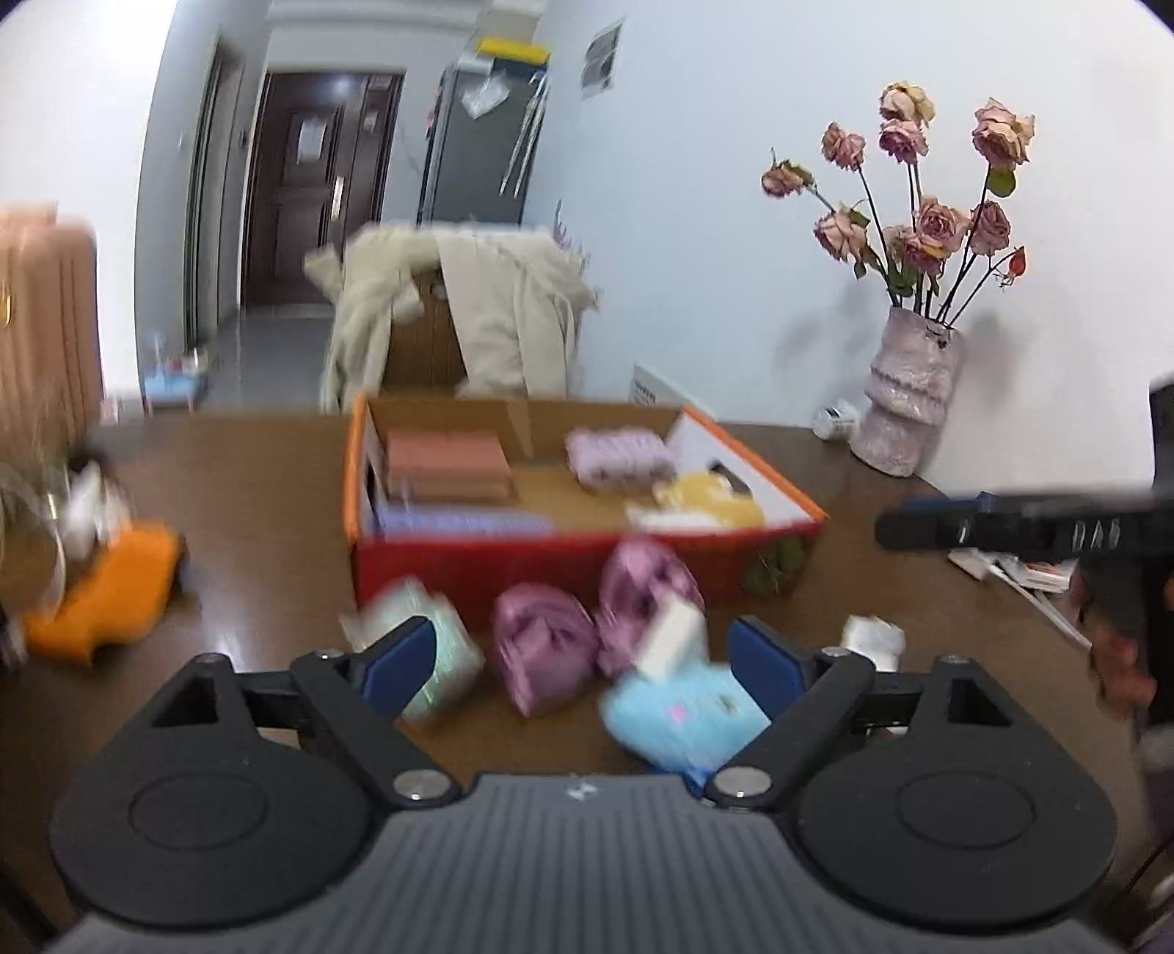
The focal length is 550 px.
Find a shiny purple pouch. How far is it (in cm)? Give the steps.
Location: (544, 634)
Edges: (528, 584), (564, 700)
Apparent size = sqrt((564 - 528)^2 + (700 - 584)^2) = 121 px
Real size: about 6.5 cm
Depth = focal length * real size / apparent size = 550 * 6.5 / 121 = 29.5 cm
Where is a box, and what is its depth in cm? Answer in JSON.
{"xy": [731, 564], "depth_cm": 35.8}
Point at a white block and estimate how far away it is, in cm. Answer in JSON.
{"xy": [674, 641], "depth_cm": 27.1}
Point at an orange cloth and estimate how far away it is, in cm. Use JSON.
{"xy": [119, 601], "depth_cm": 24.2}
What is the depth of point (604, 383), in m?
1.832
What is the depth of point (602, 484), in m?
0.493
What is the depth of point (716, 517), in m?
0.388
